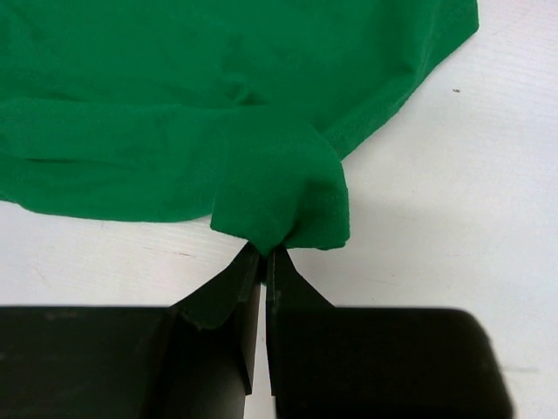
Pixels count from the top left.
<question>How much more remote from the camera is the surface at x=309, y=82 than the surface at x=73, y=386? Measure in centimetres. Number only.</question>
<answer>18.2</answer>
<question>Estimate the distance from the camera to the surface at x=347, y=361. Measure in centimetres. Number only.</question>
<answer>3.1</answer>
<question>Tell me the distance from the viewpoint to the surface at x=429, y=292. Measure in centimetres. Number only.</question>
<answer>24.7</answer>
